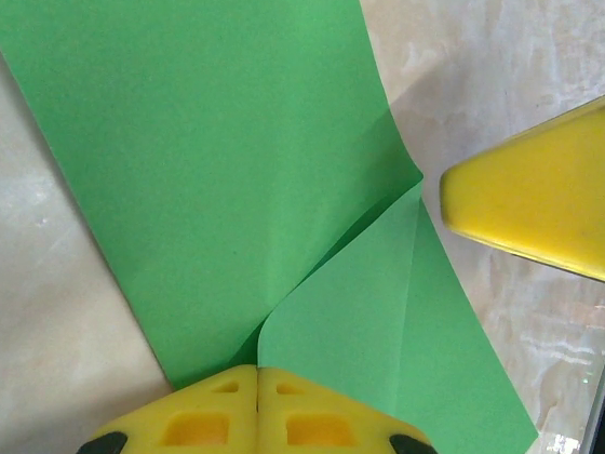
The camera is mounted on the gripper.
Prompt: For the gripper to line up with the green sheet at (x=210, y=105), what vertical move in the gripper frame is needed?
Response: Up: 5.7 cm

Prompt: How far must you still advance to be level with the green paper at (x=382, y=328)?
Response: Approximately 3.0 cm

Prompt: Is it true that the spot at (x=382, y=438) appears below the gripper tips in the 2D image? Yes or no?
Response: Yes

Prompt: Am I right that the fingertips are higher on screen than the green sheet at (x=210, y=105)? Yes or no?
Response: No

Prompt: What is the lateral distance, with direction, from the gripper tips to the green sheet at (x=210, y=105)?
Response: Left: 1.0 cm

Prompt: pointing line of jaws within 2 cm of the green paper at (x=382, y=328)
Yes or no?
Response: No

